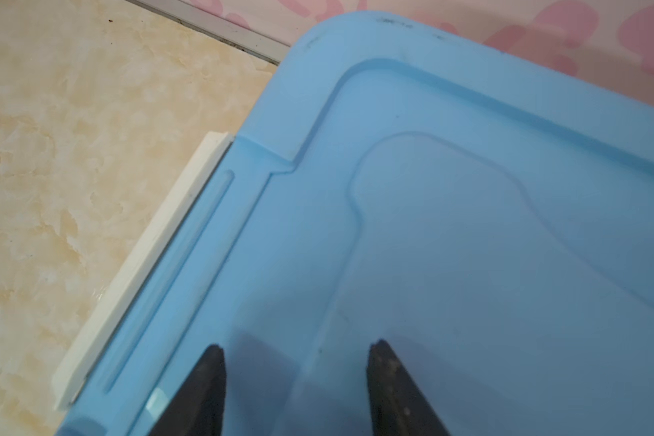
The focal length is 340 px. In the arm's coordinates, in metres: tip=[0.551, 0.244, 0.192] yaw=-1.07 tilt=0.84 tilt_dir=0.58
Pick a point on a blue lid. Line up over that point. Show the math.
Blue lid: at (447, 202)
Going straight down, the gripper lands at: (290, 360)
Offset right in the picture ~ 0.052 m
Offset up in the picture ~ 0.043 m
Picture right, in the arm's axes = (cos(yaw), sin(yaw)) = (cos(-1.07), sin(-1.07)) = (0.480, -0.877)
Picture up, in the arm's axes = (-sin(yaw), cos(yaw)) = (0.877, 0.480)
Move = offset right * picture right + offset up * picture up = 0.052 * (0.480, -0.877) + 0.043 * (0.877, 0.480) = (0.063, -0.025) m
Target = tip + move = (0.551, 0.244) + (0.063, -0.025) = (0.614, 0.219) m
Length of the move = sqrt(0.063**2 + (-0.025)**2) = 0.068 m
Already lined up (within 0.02 m)? 0.068 >= 0.02, so no
